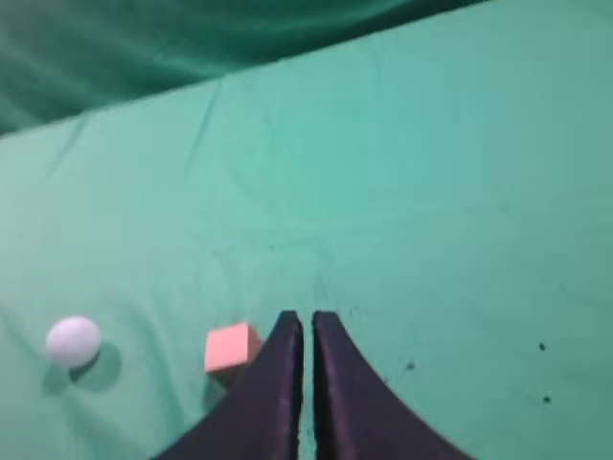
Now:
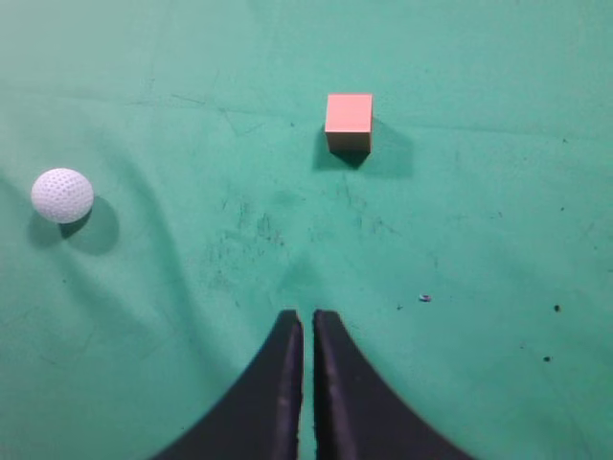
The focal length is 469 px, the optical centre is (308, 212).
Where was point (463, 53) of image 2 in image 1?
[422, 113]
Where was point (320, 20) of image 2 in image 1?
[297, 108]
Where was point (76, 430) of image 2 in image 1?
out of view
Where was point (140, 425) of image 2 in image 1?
out of view
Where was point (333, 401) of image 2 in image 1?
on the gripper
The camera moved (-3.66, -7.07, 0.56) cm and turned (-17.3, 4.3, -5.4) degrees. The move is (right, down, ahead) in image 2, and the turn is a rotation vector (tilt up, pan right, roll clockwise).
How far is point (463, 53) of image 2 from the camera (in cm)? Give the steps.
In image 1: (422, 113)
Lens distortion: small
Without the rotation = (422, 113) rotated by (17.3, -4.3, 5.4) degrees = (413, -35)
Parallax in y = -35 - 53 = -88 px
Pixels from centre = -35 - 212 = -247 px
Depth = (focal length · move down - pixels from centre · move ahead) / parallax = (469 · (-7.07) - (-247) · 0.56) / (-88) = (-3315.83 - (-138.32)) / (-88) = -3177.51 / (-88) = 36.1 cm
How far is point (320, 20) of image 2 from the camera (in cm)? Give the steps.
In image 1: (297, 108)
Lens distortion: small
Without the rotation = (297, 108) rotated by (17.3, -4.3, 5.4) degrees = (276, -60)
Parallax in y = -60 - 20 = -80 px
Pixels from centre = -60 - 212 = -272 px
Depth = (focal length · move down - pixels from centre · move ahead) / parallax = (469 · (-7.07) - (-272) · 0.56) / (-80) = (-3315.83 - (-152.32)) / (-80) = -3163.51 / (-80) = 39.5 cm
